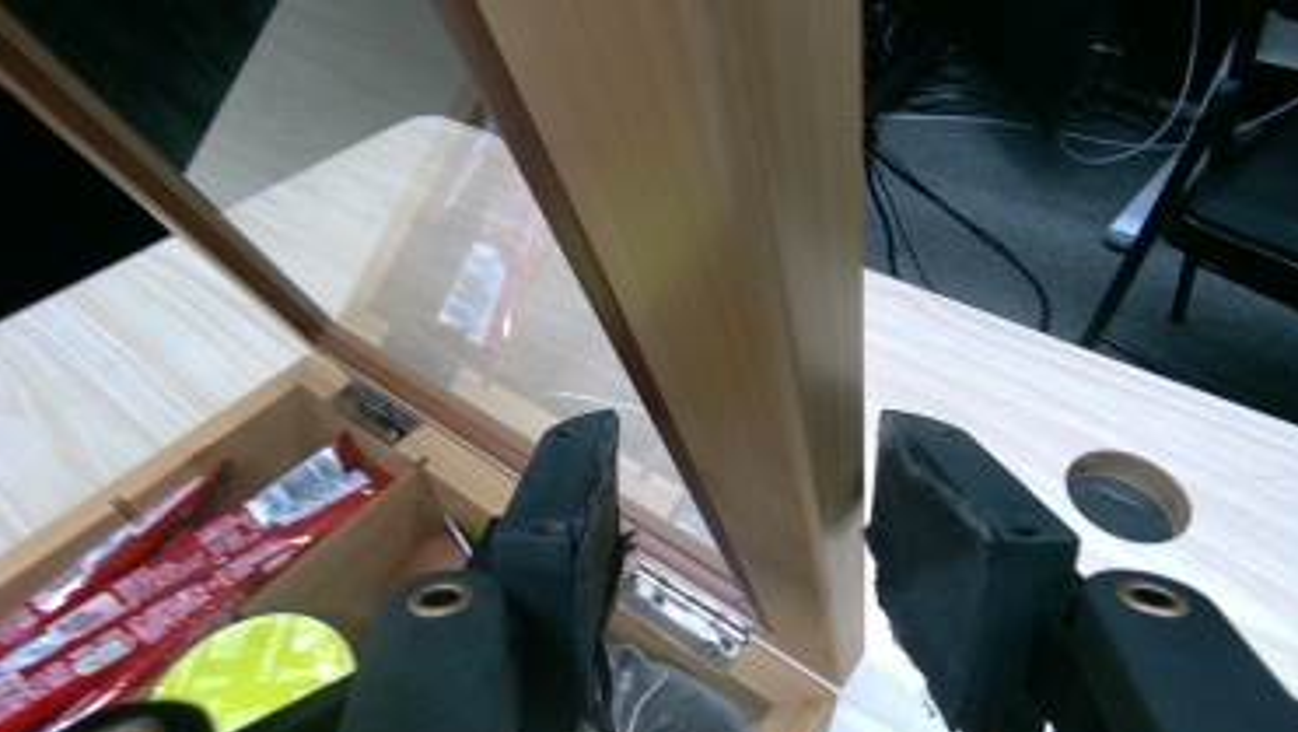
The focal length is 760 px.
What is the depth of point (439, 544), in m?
0.249
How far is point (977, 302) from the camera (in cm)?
139.1
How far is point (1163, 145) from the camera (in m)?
1.718
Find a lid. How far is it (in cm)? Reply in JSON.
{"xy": [652, 299], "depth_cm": 7.2}
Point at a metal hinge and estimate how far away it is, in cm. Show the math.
Position in the image: (662, 600)
Opposite edges: (669, 638), (699, 591)
Apparent size = √((699 − 669)² + (638 − 591)²) = 56 px
Actual size ≈ 1.6 cm
Distance = focal length × actual size / apparent size = 760 × 1.6 / 56 = 21.7 cm
